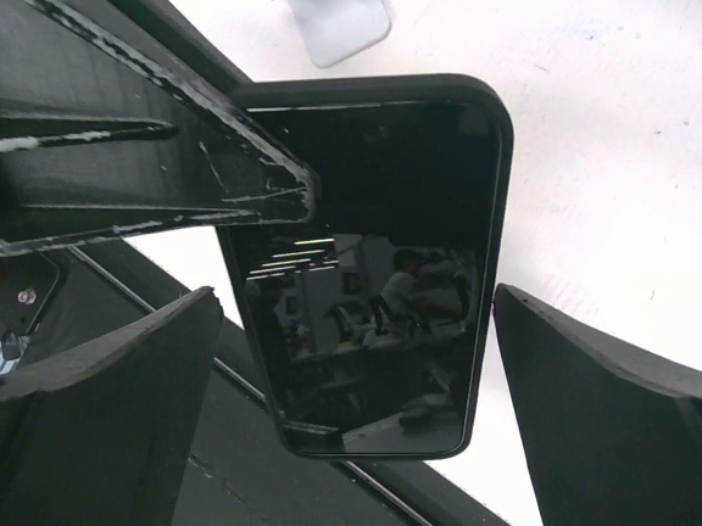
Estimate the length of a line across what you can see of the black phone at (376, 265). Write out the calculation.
Real size ~ 7.6 cm
Edge pixels: (224, 250), (494, 277)
Size in the image = sqrt((494 - 224)**2 + (277 - 250)**2) = 271 px
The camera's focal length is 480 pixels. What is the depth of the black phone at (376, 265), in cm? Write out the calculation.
Distance = focal length * real size / size in the image = 480 * 7.6 / 271 = 13.5 cm
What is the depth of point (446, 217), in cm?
12.2
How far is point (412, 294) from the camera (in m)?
0.14
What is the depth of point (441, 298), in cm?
13.8
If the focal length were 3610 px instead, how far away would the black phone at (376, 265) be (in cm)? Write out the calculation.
Distance = focal length * real size / size in the image = 3610 * 7.6 / 271 = 101.2 cm
